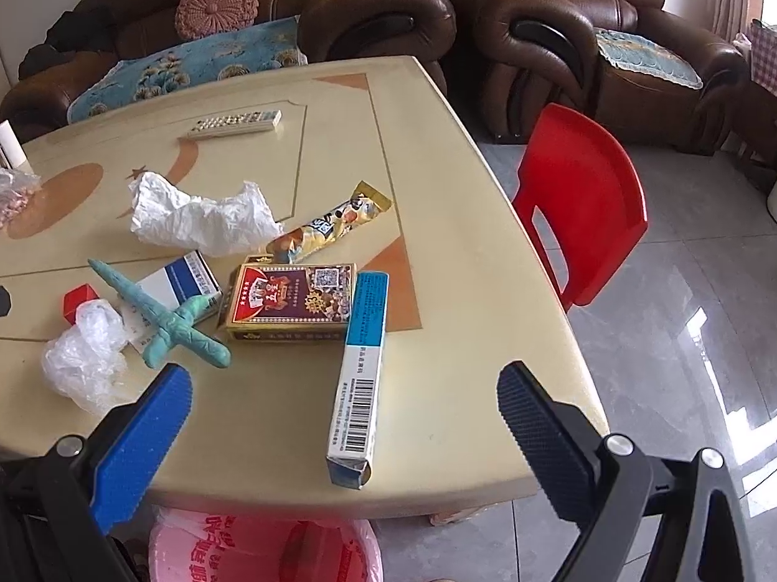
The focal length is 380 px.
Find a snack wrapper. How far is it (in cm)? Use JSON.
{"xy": [335, 225], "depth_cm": 32.7}
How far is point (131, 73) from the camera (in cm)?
117.5
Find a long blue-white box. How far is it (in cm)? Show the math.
Pixel: (360, 368)
Opposite edges: (339, 377), (379, 381)
Span in the image = sqrt((379 - 339)**2 + (381 - 377)**2) = 40 px
Physical span ~ 2.0 cm
Distance = focal length * physical span / span in the image = 380 * 2.0 / 40 = 19.0 cm
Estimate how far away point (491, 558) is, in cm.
46.0
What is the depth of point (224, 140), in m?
0.526
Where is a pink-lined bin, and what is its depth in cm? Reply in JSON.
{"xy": [261, 579], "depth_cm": 43.7}
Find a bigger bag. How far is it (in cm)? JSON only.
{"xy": [198, 219], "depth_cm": 32.5}
